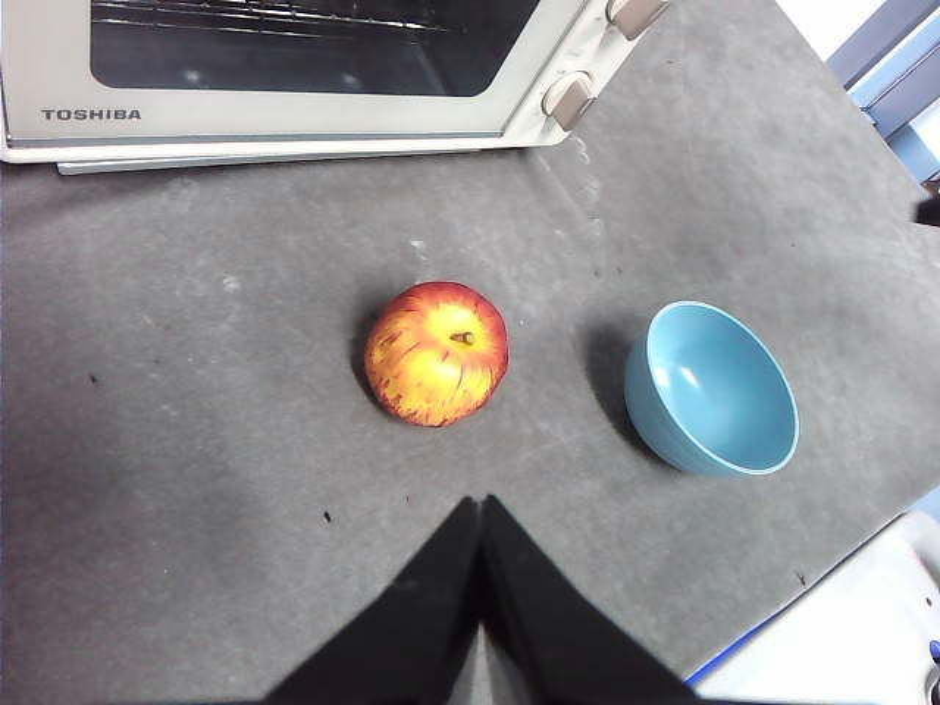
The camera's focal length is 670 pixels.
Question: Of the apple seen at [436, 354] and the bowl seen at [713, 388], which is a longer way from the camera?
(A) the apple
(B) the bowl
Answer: (B)

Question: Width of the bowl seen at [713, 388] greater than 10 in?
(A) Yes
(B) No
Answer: (B)

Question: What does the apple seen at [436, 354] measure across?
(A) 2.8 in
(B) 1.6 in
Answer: (A)

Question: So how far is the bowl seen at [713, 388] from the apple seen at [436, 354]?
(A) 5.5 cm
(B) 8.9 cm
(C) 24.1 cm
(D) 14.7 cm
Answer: (C)

